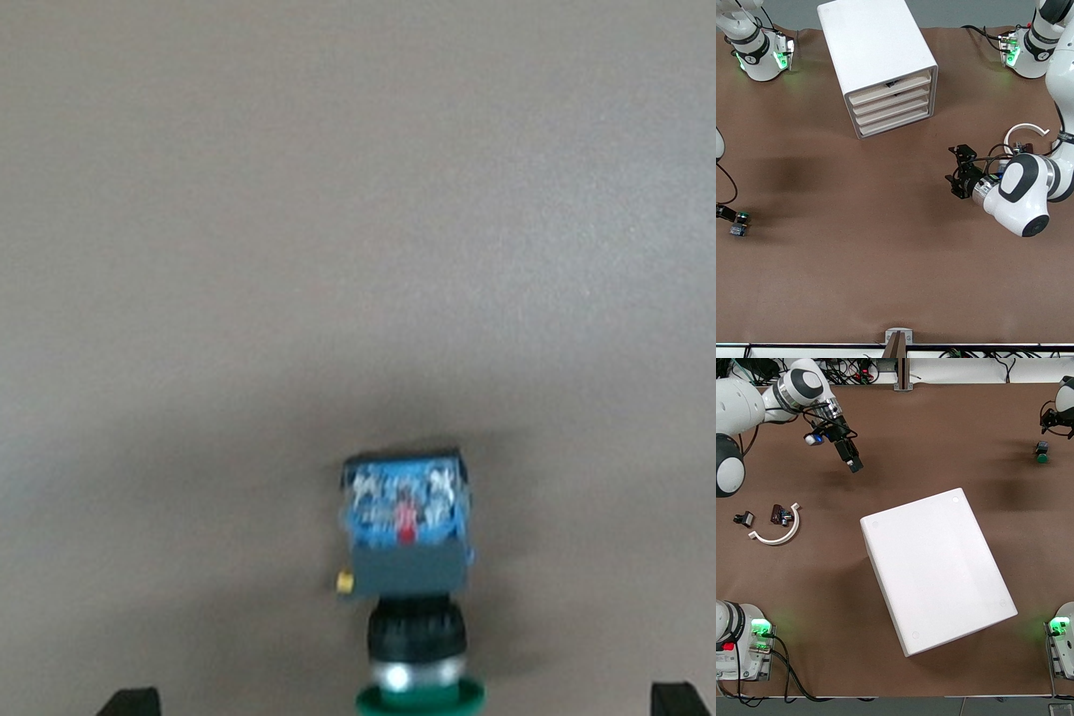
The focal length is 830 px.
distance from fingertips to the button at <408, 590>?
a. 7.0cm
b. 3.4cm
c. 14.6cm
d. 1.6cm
a
